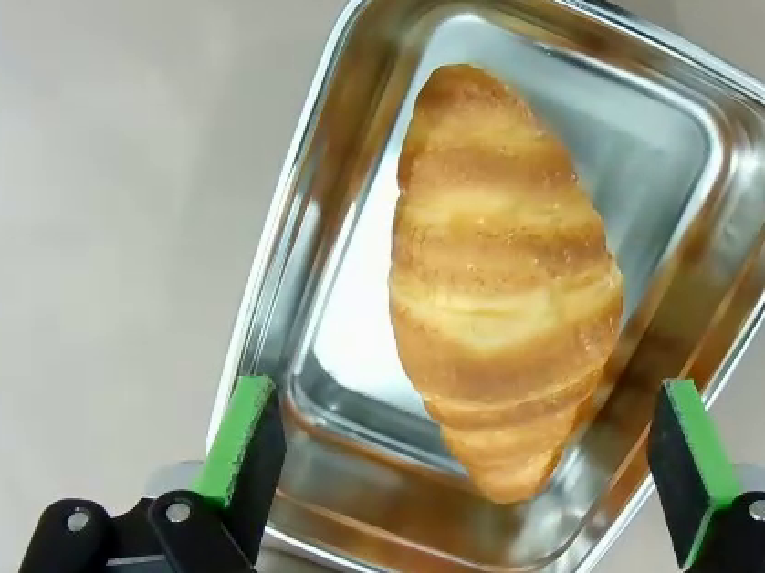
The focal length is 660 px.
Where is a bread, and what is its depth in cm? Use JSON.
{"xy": [503, 278], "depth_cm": 16.9}
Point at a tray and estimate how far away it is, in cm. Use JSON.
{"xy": [694, 159], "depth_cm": 19.9}
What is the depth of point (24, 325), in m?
0.246
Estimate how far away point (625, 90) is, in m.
0.194
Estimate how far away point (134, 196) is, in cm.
22.2
